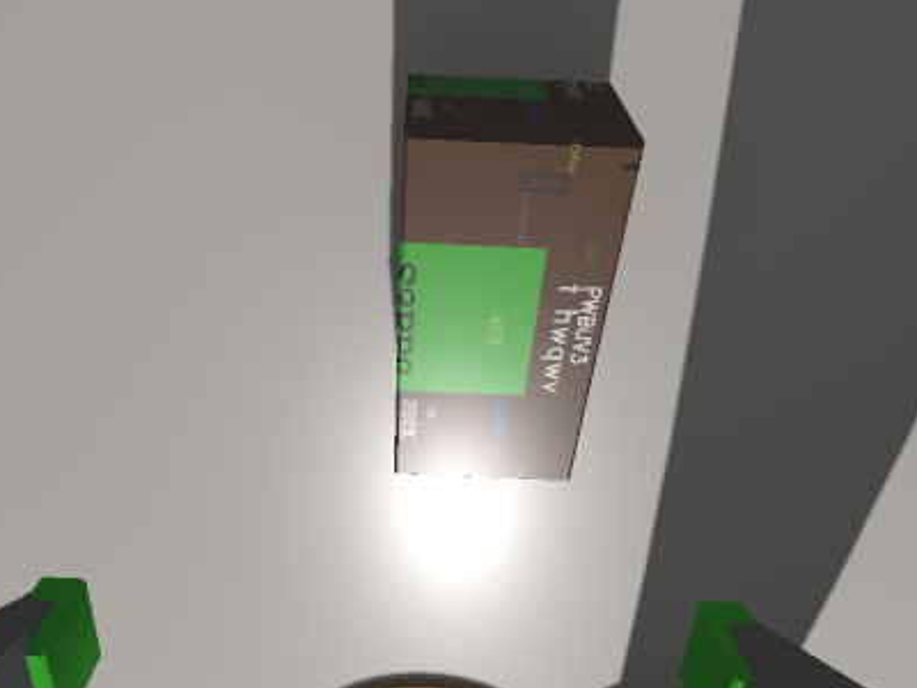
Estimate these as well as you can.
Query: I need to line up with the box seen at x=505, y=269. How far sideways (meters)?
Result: right 0.019m
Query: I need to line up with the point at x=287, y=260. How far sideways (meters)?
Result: left 0.026m
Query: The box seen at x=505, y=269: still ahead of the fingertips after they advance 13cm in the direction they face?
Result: no
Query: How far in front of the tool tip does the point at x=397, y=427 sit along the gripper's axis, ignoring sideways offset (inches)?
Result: 2.4in
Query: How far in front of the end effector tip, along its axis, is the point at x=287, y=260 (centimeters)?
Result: 9.2cm
